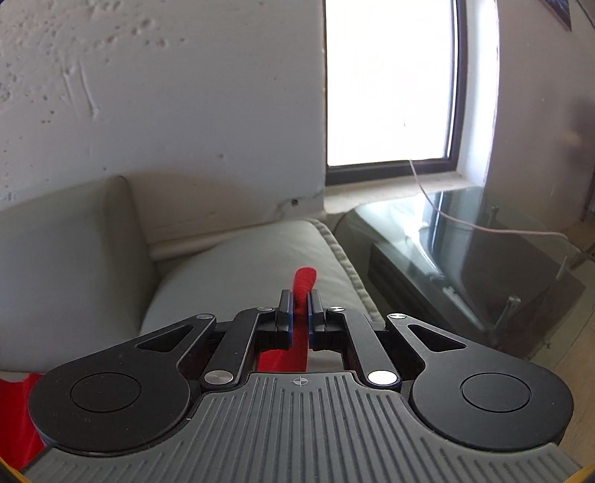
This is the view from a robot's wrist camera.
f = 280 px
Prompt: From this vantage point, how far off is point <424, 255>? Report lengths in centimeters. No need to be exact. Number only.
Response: 43

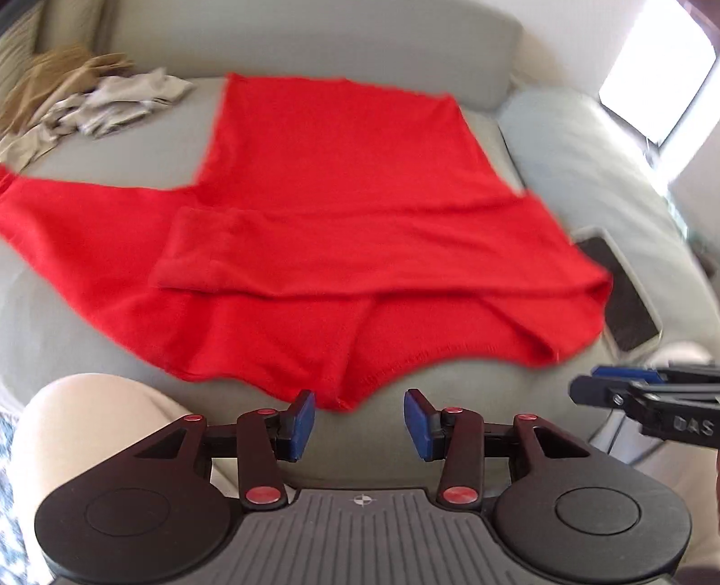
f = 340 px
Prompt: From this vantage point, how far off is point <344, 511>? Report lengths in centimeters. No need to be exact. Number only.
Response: 5

